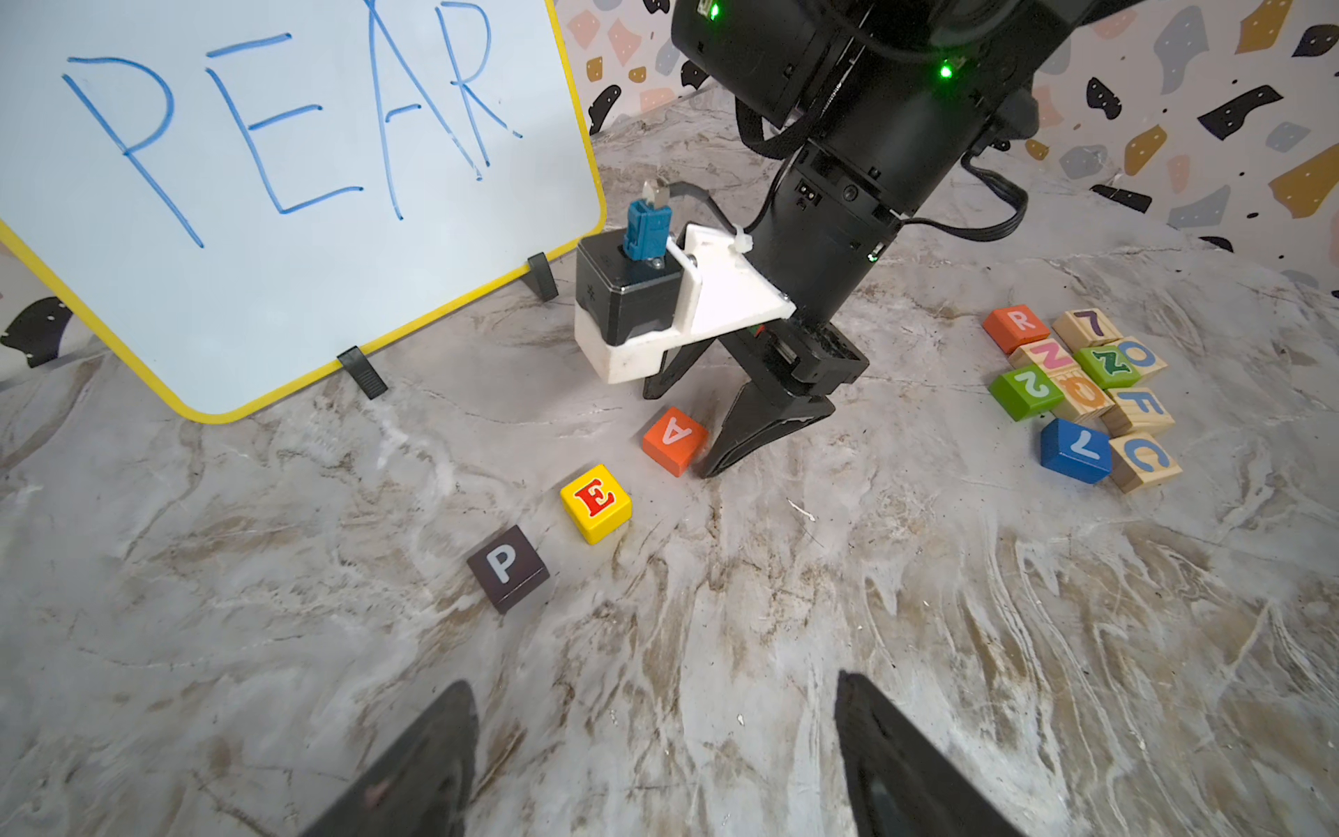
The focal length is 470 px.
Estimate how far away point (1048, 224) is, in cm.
44.1
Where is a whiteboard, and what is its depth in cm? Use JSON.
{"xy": [281, 176], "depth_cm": 25.2}
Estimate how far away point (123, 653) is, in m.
0.223
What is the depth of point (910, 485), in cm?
28.7
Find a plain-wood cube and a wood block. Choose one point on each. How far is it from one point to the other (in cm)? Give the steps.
Plain-wood cube: pixel (1137, 413), depth ≈ 30.5 cm
Wood block: pixel (1141, 463), depth ≈ 28.4 cm
Difference in the image plane ≈ 3.4 cm
Depth difference = 30.5 − 28.4 = 2.1 cm
Total distance = √(difference in the image plane² + depth difference²) = √(3.4² + 2.1²) = 4.0 cm
